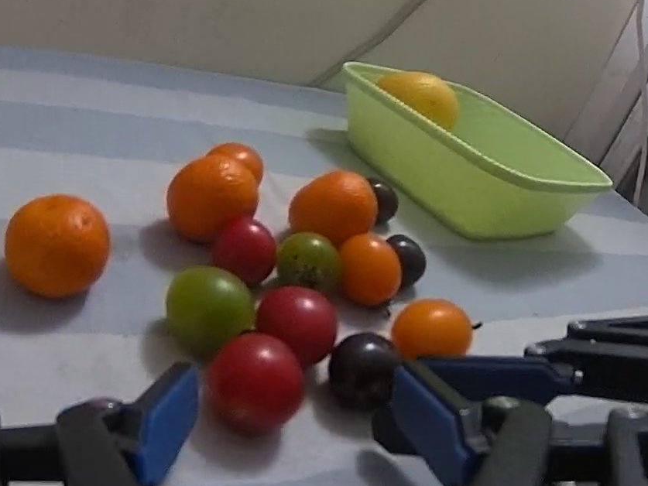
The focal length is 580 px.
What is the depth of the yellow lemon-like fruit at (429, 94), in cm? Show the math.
Real span ≈ 5.4 cm
Edge pixels: (394, 72), (458, 113)
Apparent span = sqrt((458 - 394)^2 + (113 - 72)^2) = 76 px
Depth = focal length * real span / apparent span = 580 * 5.4 / 76 = 41.2 cm
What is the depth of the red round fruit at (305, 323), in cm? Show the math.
Real span ≈ 2.9 cm
Edge pixels: (266, 294), (333, 345)
Apparent span = sqrt((333 - 266)^2 + (345 - 294)^2) = 84 px
Depth = focal length * real span / apparent span = 580 * 2.9 / 84 = 20.0 cm
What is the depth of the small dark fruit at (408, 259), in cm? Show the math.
Real span ≈ 2.3 cm
Edge pixels: (401, 235), (416, 281)
Apparent span = sqrt((416 - 401)^2 + (281 - 235)^2) = 48 px
Depth = focal length * real span / apparent span = 580 * 2.3 / 48 = 27.8 cm
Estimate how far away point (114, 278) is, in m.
0.21
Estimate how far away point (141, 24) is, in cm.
42.4
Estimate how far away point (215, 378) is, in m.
0.17
